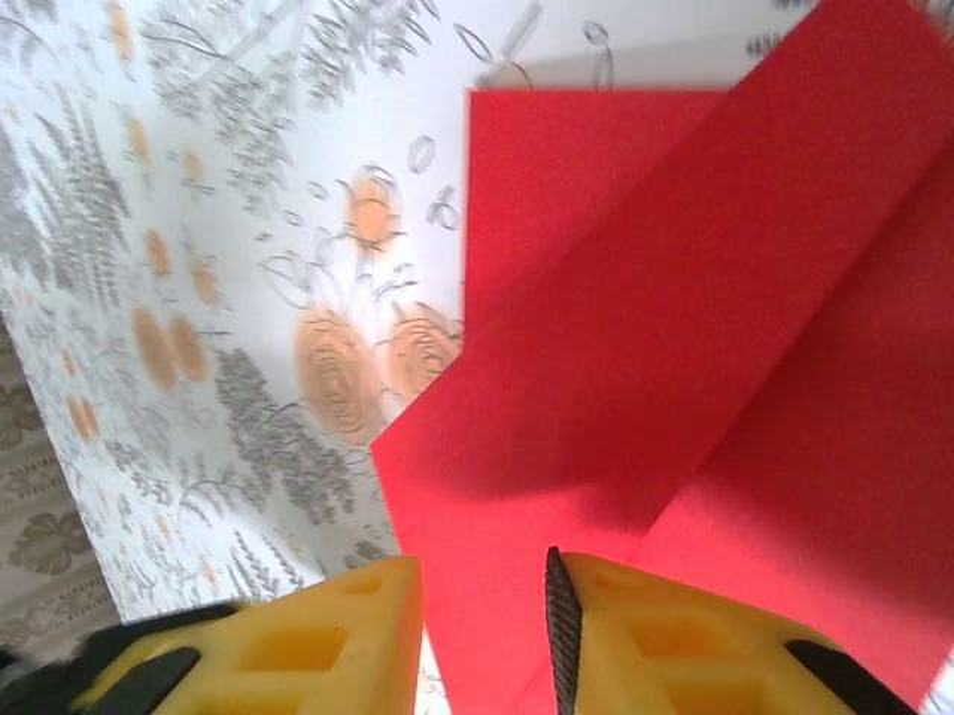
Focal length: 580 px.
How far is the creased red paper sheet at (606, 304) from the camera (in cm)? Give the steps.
True size ~ 5.1 cm
Endpoints: (509, 233), (744, 404)
Apparent size = sqrt((744 - 509)**2 + (404 - 233)**2) = 291 px
Distance from the camera = focal length * true size / apparent size = 580 * 5.1 / 291 = 10.2 cm
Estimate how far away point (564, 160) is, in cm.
9.8
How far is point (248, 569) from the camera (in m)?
0.272
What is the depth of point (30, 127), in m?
0.292
